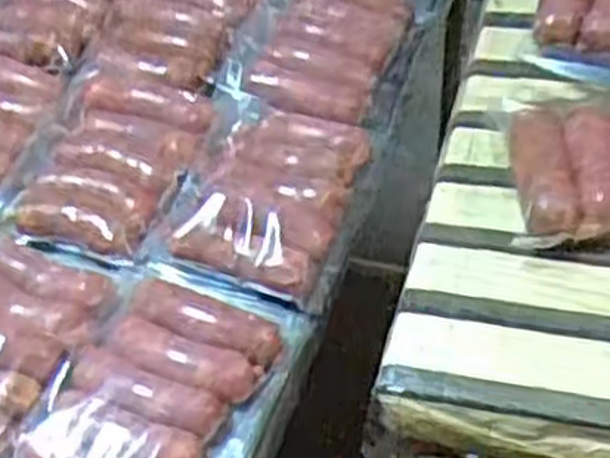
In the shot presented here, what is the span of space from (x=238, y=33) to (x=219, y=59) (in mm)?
27

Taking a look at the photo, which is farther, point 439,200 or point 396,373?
point 439,200

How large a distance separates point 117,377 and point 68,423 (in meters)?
0.034

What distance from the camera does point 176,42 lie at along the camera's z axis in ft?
2.237

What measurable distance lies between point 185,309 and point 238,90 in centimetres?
18.2

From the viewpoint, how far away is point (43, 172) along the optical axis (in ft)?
2.027

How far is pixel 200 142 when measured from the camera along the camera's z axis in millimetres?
617

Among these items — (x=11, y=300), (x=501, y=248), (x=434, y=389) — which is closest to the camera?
(x=434, y=389)

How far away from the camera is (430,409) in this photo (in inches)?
17.16

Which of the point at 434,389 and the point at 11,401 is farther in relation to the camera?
the point at 11,401

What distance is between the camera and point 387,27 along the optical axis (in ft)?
2.213

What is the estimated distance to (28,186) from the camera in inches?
24.22

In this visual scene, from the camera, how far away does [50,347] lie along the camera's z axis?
1.712 feet

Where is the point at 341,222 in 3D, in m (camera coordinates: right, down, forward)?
(0.021, -0.003, 0.574)

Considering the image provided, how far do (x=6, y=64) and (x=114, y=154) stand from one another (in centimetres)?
12.4

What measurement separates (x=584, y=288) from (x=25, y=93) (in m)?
0.382

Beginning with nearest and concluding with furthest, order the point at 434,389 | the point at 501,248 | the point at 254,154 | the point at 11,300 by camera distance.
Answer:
1. the point at 434,389
2. the point at 501,248
3. the point at 11,300
4. the point at 254,154

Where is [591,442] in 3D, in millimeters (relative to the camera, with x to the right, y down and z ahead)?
(120, 89, 421)

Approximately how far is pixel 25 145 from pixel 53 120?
0.025 m

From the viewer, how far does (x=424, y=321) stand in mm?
456

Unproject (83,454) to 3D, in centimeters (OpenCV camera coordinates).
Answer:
(-10.6, 10.7, 47.5)

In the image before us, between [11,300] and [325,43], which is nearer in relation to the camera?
[11,300]

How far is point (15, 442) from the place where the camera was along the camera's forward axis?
48.9 cm
